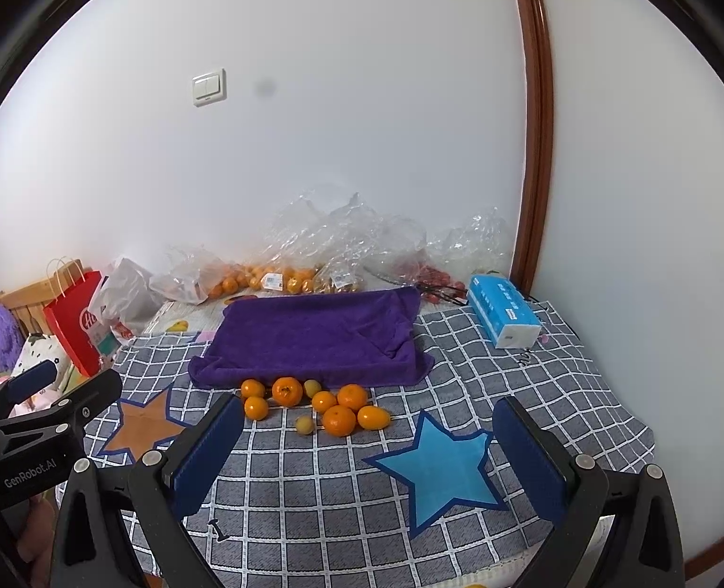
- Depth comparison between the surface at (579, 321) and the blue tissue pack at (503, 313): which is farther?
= surface at (579, 321)
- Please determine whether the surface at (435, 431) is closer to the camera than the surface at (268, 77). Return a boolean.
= True
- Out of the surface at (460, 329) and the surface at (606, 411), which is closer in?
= surface at (606, 411)
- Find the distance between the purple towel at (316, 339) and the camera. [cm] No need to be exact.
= 50
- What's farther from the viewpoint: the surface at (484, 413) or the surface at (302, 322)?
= surface at (302, 322)
